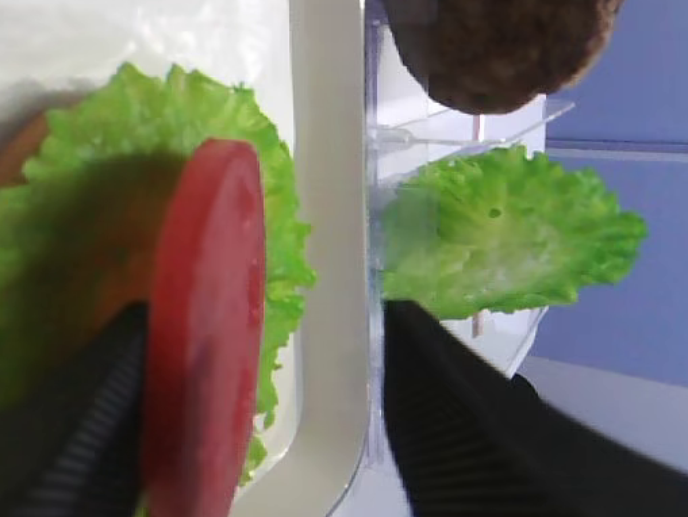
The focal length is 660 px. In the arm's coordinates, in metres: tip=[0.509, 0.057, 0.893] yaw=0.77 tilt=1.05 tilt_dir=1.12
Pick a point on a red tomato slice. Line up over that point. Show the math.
Red tomato slice: at (208, 267)
Spot straight below the gripper: (230, 340)
Offset right in the image ≈ -0.014 m
Offset up in the image ≈ 0.017 m
Image right, in the arm's axes = (cos(yaw), sin(yaw)) = (cos(0.77), sin(0.77)) = (0.718, 0.696)
Image up, in the arm's axes = (-sin(yaw), cos(yaw)) = (-0.696, 0.718)
Move = offset right · image right + offset up · image up = -0.014 · (0.718, 0.696) + 0.017 · (-0.696, 0.718) = (-0.022, 0.002) m
Goal = tip + move = (0.509, 0.057) + (-0.022, 0.002) = (0.487, 0.059) m
Distance to move = √((-0.022)² + 0.002²) = 0.022 m
Lined up before moving (within 0.02 m)? 0.022 ≥ 0.02, so no
